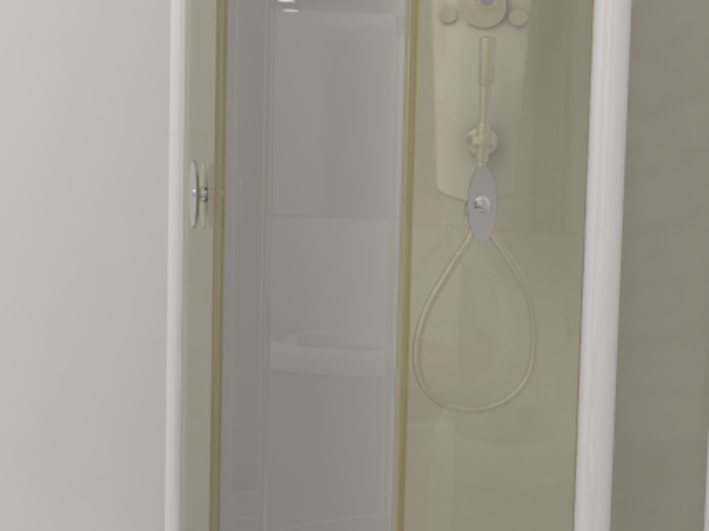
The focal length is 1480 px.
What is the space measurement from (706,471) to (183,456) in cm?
93

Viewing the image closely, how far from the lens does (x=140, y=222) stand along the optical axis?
299 centimetres

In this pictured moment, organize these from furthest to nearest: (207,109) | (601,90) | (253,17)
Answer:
(253,17), (207,109), (601,90)

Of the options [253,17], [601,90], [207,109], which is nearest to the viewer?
[601,90]

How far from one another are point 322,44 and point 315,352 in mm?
608

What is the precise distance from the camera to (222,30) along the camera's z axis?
7.80ft

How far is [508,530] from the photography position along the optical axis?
6.89 ft

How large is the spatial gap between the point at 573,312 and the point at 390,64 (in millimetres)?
1008

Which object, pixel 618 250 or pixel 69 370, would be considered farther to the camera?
pixel 69 370

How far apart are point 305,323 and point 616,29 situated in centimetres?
113

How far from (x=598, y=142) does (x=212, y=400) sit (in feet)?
2.55

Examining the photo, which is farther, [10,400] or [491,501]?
[10,400]

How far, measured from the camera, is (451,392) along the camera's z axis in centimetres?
210

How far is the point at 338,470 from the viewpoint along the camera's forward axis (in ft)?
9.78

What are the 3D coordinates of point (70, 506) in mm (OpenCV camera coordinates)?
(-568, 487, 3015)

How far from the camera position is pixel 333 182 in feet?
9.70

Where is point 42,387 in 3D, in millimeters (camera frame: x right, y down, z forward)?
(-619, 244, 3005)

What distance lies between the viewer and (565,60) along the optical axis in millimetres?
2065

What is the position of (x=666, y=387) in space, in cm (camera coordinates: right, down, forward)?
(45, 17, 209)

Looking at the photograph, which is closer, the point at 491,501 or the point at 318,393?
the point at 491,501

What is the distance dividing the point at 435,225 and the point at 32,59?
3.91 feet

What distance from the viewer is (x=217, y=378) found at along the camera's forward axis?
2.40 m

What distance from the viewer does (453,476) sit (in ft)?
6.92
